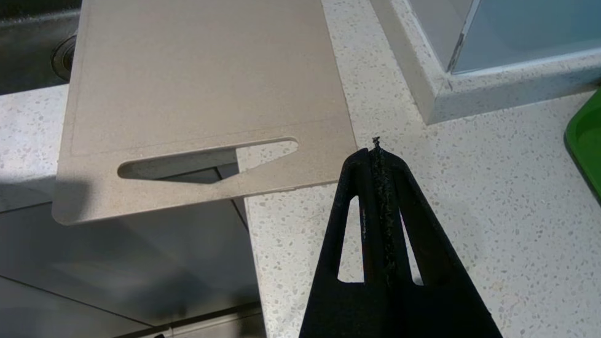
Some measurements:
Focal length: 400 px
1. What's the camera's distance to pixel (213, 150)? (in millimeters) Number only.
359
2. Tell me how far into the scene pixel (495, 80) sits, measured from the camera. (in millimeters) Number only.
331
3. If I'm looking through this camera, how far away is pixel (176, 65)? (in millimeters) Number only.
406
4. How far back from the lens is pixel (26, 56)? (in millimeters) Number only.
722
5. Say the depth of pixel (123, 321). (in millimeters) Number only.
927
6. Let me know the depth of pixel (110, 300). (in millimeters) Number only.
765
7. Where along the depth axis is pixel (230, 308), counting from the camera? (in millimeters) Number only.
1092
